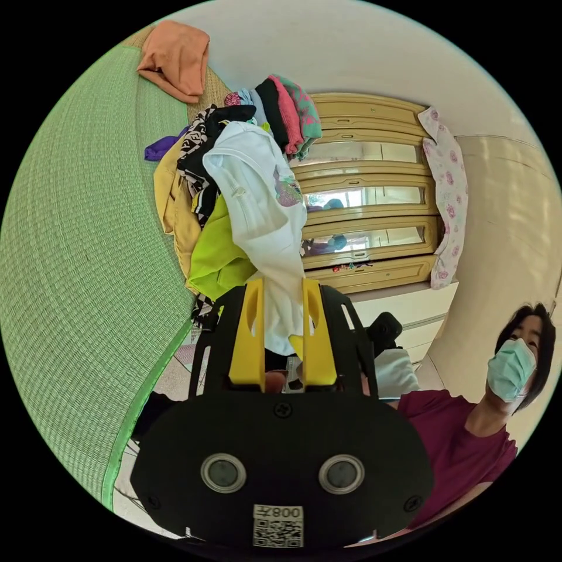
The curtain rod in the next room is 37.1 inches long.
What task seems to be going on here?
Sorting or picking up clothes
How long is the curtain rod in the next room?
37.1 inches
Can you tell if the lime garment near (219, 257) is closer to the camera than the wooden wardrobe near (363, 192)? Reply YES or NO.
YES.
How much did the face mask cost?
The photo can't show that.
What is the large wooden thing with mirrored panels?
A wardrobe
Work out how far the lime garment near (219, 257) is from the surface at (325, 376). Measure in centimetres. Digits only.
26.7
